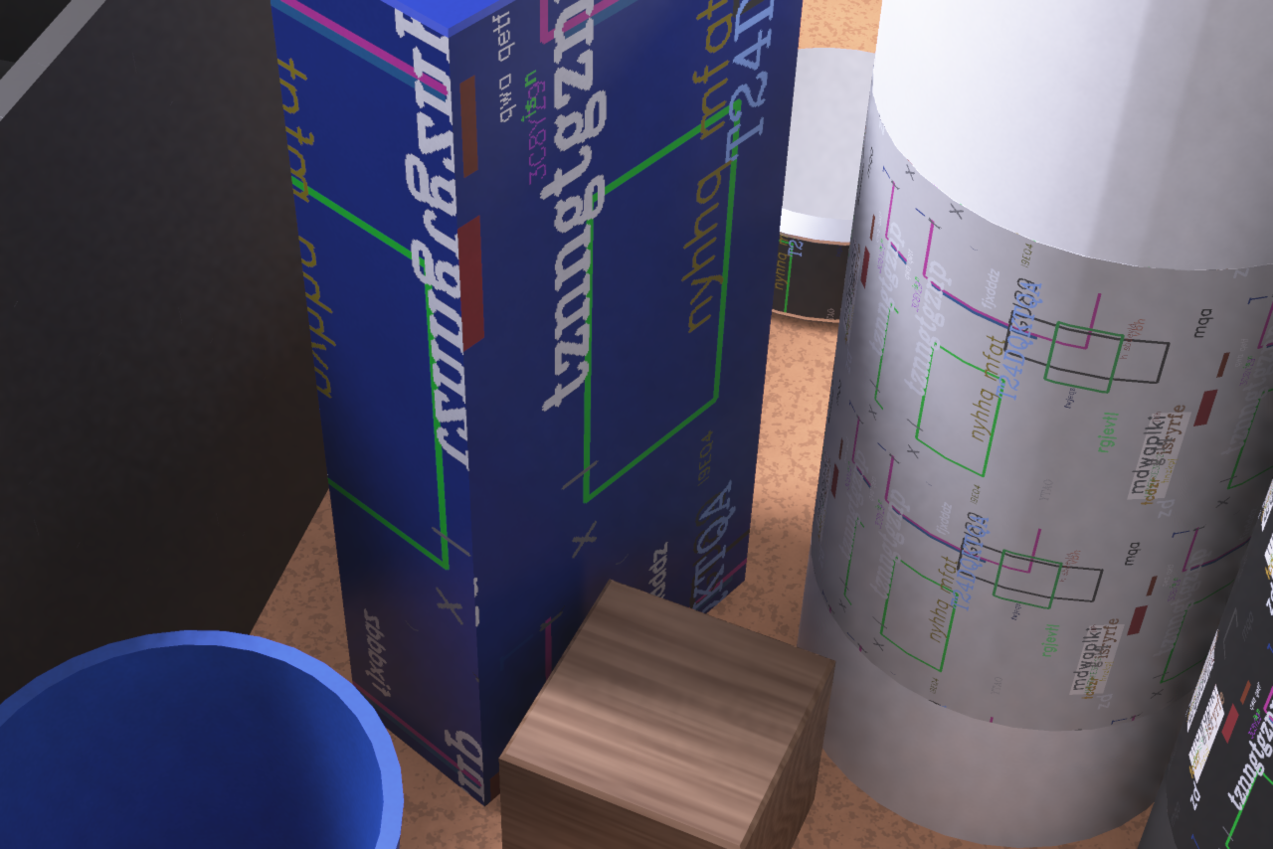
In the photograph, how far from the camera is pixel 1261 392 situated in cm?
31.9

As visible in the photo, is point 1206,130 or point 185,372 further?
point 185,372

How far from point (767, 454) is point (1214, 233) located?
203 millimetres

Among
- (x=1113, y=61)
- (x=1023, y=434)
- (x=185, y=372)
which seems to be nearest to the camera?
(x=1113, y=61)

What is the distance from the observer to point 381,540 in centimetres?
37.3

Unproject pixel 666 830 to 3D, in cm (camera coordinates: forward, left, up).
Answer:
(35.1, -0.5, -7.3)

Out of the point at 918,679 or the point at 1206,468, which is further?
the point at 918,679

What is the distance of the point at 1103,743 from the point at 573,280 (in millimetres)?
142

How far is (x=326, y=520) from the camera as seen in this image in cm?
46.3

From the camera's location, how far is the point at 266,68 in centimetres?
38.0

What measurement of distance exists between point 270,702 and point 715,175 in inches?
4.74

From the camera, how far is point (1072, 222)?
293 mm

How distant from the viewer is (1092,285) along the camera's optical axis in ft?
0.983

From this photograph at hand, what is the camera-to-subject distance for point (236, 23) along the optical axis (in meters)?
0.362

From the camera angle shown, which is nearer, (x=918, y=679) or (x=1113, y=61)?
(x=1113, y=61)

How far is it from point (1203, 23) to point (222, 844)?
8.39 inches

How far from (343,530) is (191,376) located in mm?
42

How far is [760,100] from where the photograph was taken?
34.9 cm

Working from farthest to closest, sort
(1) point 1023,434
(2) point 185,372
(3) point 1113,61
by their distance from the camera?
(2) point 185,372 > (1) point 1023,434 > (3) point 1113,61

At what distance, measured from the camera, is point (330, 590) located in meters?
0.448

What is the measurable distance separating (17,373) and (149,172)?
4.9cm

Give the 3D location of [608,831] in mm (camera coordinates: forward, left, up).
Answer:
(359, 5, -75)

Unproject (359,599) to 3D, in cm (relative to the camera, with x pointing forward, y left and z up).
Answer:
(39.5, 5.6, -3.5)
